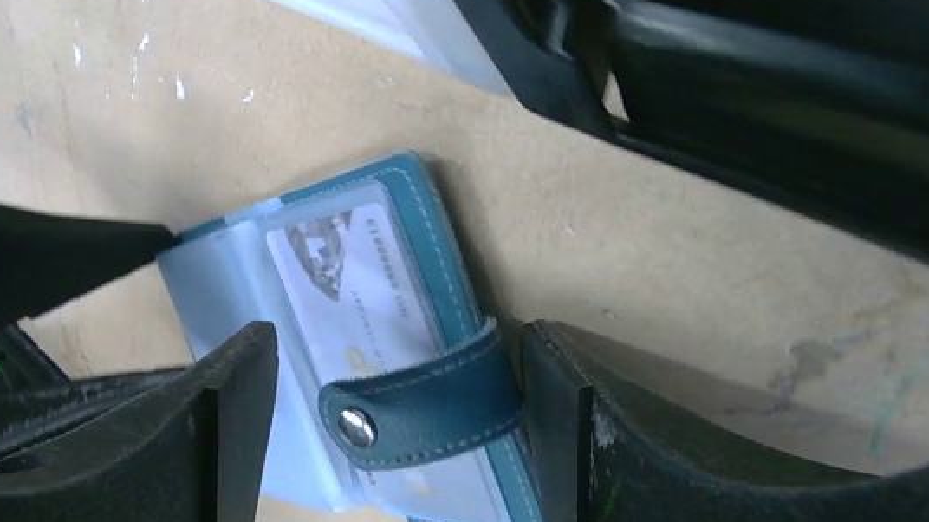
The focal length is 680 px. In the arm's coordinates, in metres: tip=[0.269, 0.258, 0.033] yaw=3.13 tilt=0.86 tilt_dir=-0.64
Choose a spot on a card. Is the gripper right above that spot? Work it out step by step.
Card: at (349, 293)
Going straight down, the gripper lands at: (427, 316)
Offset right in the picture ≈ -0.027 m
Offset up in the picture ≈ -0.004 m
Picture right, in the arm's axes = (cos(yaw), sin(yaw)) = (cos(3.13), sin(3.13)) = (-1.000, 0.012)
Picture up, in the arm's axes = (-sin(yaw), cos(yaw)) = (-0.012, -1.000)
Move = offset right * picture right + offset up * picture up = -0.027 * (-1.000, 0.012) + (-0.004) * (-0.012, -1.000) = (0.027, 0.004) m
Target = tip + move = (0.269, 0.258) + (0.027, 0.004) = (0.296, 0.262) m
Length of the move = sqrt(0.027^2 + 0.004^2) = 0.027 m
Lined up (within 0.02 m)? 0.027 >= 0.02, so no
